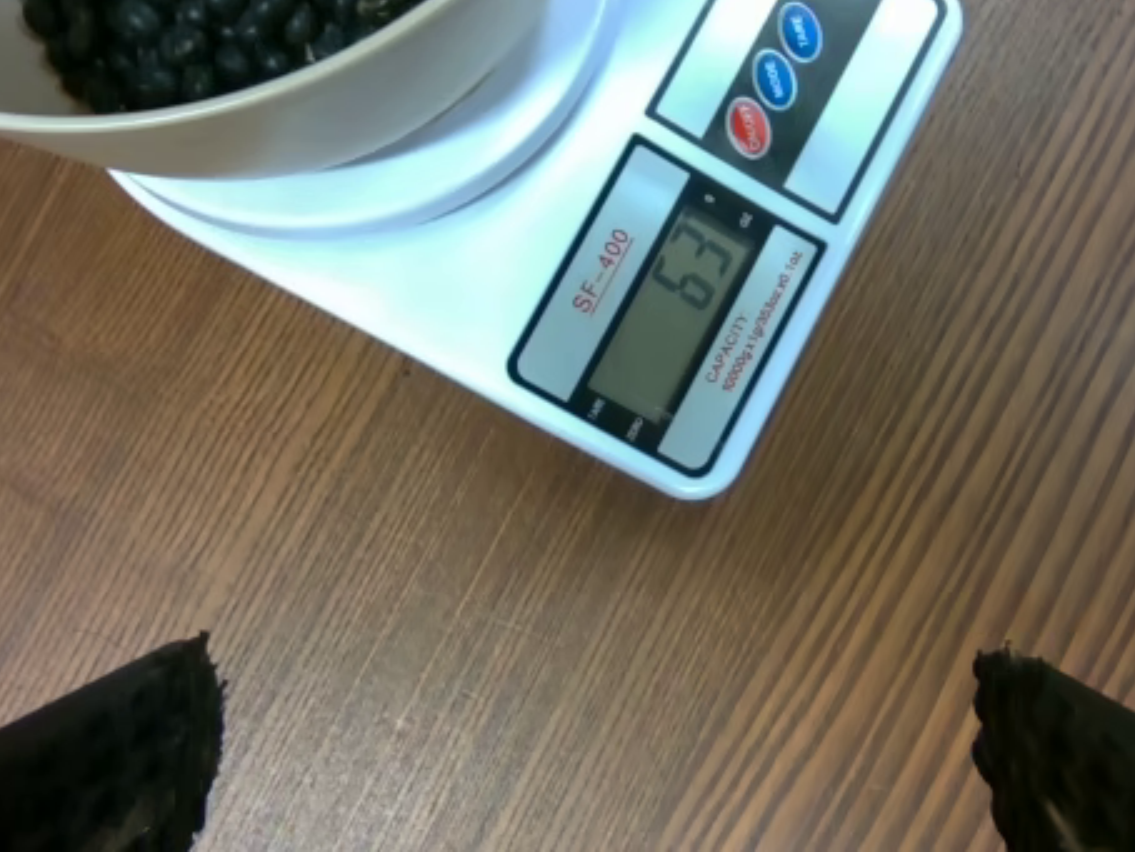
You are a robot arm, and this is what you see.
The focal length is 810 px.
Can I get the width of the display?
a: 5 cm b: 3 cm c: 2 cm
c: 2 cm
Roughly how long would you say the display is?
a: 3 cm b: 9 cm c: 5 cm d: 2 cm
c: 5 cm
For this image, determine the depth of the scale.
a: 7 cm b: 12 cm c: 20 cm
c: 20 cm
Quick one: depth of the display?
a: 4 cm b: 20 cm c: 9 cm
b: 20 cm
